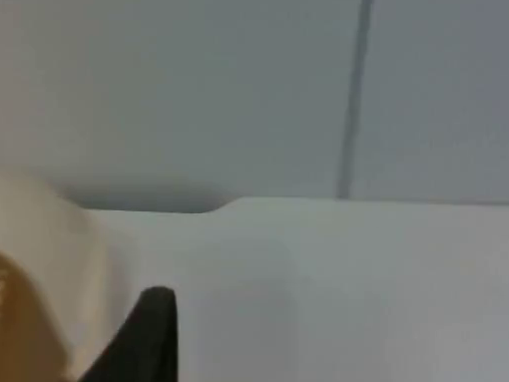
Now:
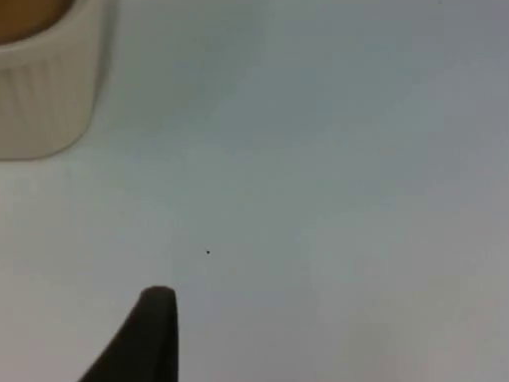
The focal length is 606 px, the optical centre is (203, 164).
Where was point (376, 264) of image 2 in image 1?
out of view
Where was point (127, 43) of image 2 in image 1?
hidden
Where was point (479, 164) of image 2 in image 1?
out of view
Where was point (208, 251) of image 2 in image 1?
out of view
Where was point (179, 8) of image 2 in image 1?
[188, 305]
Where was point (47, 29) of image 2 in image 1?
out of view
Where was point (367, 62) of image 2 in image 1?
out of view
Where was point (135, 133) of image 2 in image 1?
out of view
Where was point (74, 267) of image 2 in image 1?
out of view
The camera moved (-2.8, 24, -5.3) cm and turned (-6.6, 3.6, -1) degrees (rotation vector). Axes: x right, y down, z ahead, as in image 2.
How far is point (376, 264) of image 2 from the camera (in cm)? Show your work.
Same point in image 1: out of view, so can't triangulate
Depth by eye ≈ 45.4 cm
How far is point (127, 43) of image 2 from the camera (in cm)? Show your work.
Same point in image 1: hidden, so can't triangulate
Depth by eye ≈ 62.4 cm
